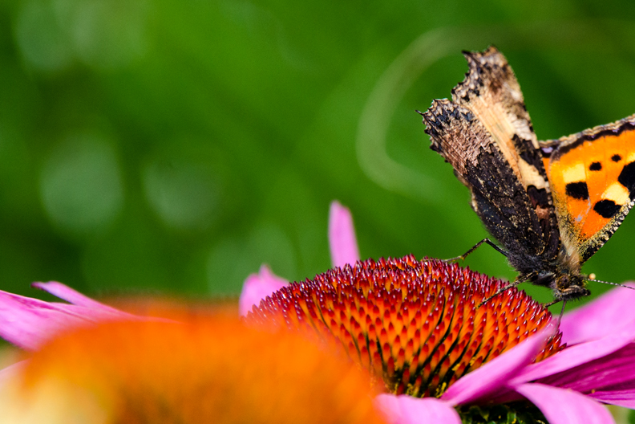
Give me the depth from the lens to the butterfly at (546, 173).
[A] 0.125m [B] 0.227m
[A] 0.125m
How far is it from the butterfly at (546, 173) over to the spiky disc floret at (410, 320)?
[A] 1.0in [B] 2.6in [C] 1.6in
[A] 1.0in
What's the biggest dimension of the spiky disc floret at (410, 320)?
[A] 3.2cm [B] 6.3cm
[A] 3.2cm
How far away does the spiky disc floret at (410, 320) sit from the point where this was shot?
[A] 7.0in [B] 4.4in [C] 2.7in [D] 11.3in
[B] 4.4in
